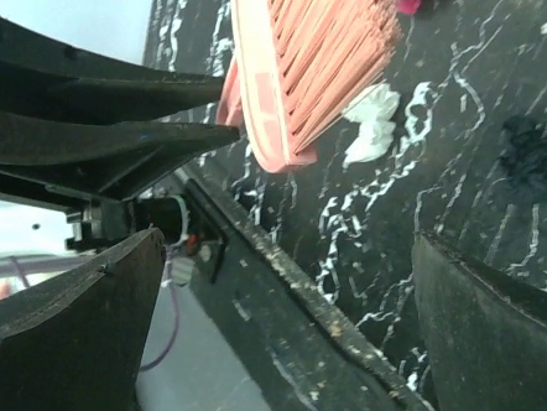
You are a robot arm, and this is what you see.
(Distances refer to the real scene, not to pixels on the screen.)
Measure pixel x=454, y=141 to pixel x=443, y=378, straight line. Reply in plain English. roughly 23.1 centimetres
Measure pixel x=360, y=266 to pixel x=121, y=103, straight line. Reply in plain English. roughly 23.2 centimetres
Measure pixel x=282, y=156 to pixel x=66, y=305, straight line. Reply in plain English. roughly 9.0 centimetres
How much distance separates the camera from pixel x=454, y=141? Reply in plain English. Roughly 31.5 centimetres from the viewpoint.
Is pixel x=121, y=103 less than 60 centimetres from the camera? Yes
